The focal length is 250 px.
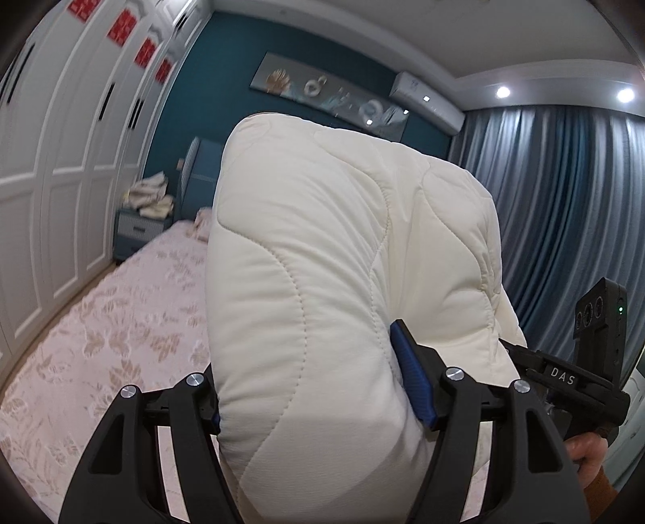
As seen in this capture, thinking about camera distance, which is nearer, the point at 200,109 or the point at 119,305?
the point at 119,305

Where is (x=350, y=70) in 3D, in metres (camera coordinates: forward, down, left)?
(1.734, -1.716, -0.249)

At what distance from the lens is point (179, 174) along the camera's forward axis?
65.09 inches

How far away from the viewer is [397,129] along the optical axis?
6.615 feet

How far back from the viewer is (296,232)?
0.091 metres

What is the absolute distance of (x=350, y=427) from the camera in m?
0.060

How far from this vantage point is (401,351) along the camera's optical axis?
0.306ft

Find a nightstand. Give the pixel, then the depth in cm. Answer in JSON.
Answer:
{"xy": [137, 233], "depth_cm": 141.4}

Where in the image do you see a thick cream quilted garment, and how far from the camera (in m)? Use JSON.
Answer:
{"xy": [323, 262], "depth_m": 0.088}

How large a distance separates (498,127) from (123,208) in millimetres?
3191

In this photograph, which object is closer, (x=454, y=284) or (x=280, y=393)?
(x=280, y=393)

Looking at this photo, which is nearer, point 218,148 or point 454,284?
point 454,284

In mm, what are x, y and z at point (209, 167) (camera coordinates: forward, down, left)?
(1582, -689, 826)

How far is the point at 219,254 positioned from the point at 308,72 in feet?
7.415

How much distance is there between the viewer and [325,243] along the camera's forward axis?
9.3 centimetres

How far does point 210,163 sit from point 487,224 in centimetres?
184.0

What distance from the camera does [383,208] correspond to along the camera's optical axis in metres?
0.127

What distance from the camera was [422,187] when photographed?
15.0 cm

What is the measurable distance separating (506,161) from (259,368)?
2.303 metres
